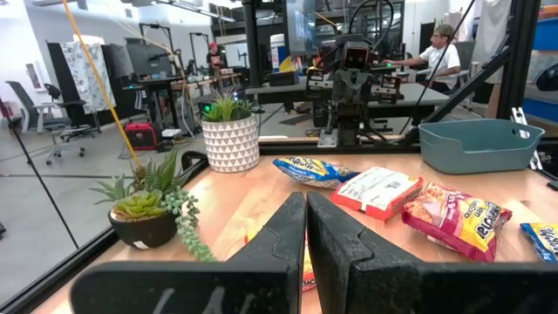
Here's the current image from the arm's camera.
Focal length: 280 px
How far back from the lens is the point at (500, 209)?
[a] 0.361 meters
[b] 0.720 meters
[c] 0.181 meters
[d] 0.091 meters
a
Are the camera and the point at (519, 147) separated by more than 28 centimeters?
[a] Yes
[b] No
a
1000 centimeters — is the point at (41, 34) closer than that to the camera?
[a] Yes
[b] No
a
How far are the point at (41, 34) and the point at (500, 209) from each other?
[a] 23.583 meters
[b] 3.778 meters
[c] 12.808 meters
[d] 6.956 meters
d
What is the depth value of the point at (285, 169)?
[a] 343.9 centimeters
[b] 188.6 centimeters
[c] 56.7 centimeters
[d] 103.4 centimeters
c
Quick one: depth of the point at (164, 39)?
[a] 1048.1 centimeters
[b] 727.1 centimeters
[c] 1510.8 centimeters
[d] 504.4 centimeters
d
